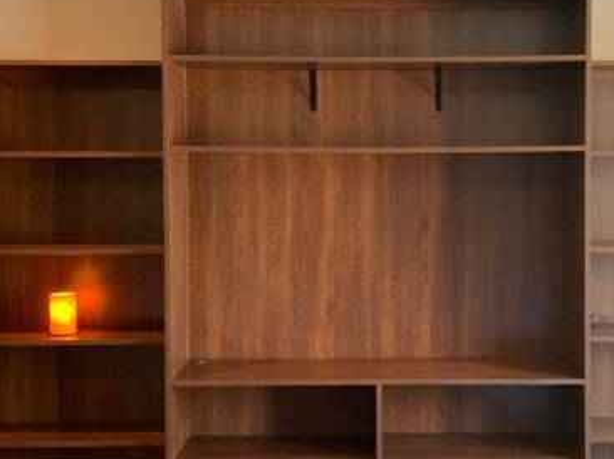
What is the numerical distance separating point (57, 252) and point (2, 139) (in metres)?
0.58

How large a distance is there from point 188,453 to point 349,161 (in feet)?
4.09

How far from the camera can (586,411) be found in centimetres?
322

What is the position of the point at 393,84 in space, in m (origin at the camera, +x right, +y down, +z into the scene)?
(0.33, -0.56, 3.54)

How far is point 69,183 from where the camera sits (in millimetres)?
3625

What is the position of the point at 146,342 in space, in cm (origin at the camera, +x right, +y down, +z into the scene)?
(-57, 40, 338)

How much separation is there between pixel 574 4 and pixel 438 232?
0.99 meters

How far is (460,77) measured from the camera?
353 cm

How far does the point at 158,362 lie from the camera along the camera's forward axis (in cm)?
368

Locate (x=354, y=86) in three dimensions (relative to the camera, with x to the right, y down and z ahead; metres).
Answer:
(0.19, -0.55, 3.55)

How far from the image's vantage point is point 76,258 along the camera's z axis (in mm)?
3645

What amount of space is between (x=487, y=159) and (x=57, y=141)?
164cm

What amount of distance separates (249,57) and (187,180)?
0.60 metres

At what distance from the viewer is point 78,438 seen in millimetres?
3443

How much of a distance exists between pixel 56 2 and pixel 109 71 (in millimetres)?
379

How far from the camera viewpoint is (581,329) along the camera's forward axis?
10.7ft

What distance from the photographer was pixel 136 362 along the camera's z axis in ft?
12.0

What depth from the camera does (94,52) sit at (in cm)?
362
